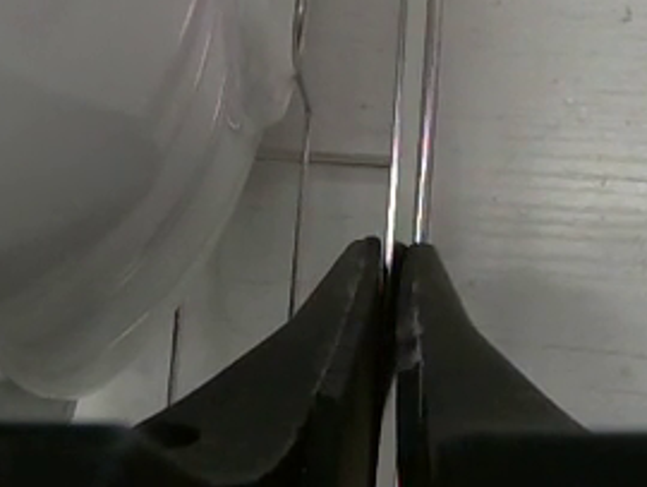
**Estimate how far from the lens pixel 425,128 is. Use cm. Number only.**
24.7

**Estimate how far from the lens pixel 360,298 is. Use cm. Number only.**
11.9

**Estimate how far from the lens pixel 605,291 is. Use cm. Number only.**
23.3

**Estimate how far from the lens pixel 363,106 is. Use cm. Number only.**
25.4

